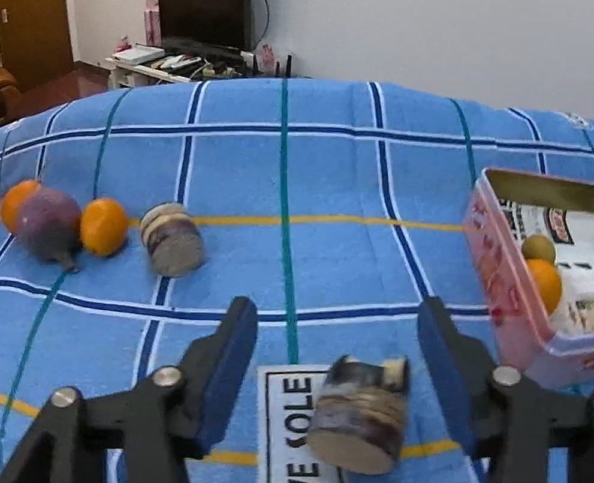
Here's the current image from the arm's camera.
Prompt: Straight-line distance, the surface at (125, 256) to the surface at (418, 88)? Answer in a sentence.
Response: The distance is about 128.8 cm.

Prompt: Which lies at the greater depth: the surface at (125, 256) or the surface at (418, 88)? Answer in a sentence.
Response: The surface at (418, 88) is more distant.

Prompt: Do you think the surface at (56, 319) or the surface at (208, 191) is closer to the camera? Answer in a sentence.
Response: The surface at (56, 319) is closest.

Prompt: Along the viewing direction, how far away is the surface at (372, 345)? Tell me briefly.
Response: 18.3 cm.

Prompt: I'd like the distance from the camera to the surface at (353, 382). Tell me briefly.
Response: 13.3 cm from the camera.

Prompt: Give the depth of the surface at (148, 132) relative to the camera. Answer in a sentence.
Response: The surface at (148, 132) sits about 28.2 cm away.

Prompt: distance from the surface at (56, 319) to the surface at (208, 191)? Tell me briefly.
Response: Approximately 14.4 cm.

